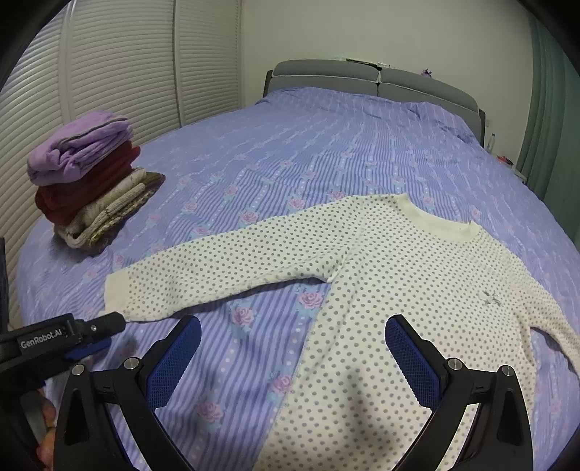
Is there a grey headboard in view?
Yes.
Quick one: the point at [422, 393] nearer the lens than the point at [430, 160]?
Yes.
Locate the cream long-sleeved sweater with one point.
[398, 261]
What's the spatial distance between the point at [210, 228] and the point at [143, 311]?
~12.6 cm
